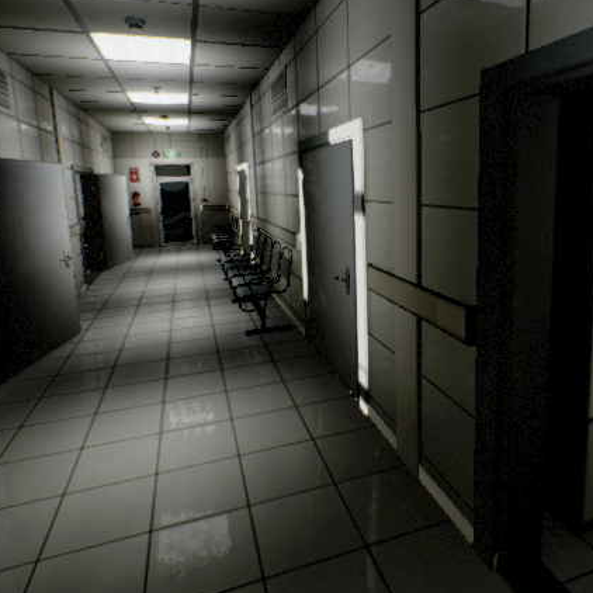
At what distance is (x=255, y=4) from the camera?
3701 millimetres

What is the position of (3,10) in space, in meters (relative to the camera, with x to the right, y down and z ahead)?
(-2.49, -2.47, 3.94)

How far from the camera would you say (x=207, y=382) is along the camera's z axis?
4.29 meters

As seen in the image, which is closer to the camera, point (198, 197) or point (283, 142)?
point (283, 142)

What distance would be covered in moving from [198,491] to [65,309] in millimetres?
3547

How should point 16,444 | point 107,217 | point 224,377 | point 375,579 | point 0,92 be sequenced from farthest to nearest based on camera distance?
point 107,217 → point 0,92 → point 224,377 → point 16,444 → point 375,579

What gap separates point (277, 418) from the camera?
141 inches

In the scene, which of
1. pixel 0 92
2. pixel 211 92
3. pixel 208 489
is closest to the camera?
pixel 208 489

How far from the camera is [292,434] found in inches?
131

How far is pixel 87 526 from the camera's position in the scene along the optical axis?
8.74 feet

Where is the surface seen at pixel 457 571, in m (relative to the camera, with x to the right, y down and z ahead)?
(0.74, 1.23, 2.11)

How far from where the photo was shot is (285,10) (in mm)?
3809

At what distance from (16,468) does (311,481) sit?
192cm

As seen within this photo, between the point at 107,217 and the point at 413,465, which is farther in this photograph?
the point at 107,217

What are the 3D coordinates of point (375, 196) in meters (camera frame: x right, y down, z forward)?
(0.54, -0.68, 2.92)

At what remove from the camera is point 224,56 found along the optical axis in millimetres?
5280

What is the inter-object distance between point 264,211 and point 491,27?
594 centimetres

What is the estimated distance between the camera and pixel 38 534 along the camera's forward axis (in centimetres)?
265

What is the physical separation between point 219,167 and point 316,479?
39.9ft

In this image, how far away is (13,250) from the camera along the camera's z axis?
183 inches

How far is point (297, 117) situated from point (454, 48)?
3072 millimetres

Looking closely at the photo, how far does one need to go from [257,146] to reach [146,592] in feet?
21.3

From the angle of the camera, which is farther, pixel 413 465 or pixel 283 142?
pixel 283 142
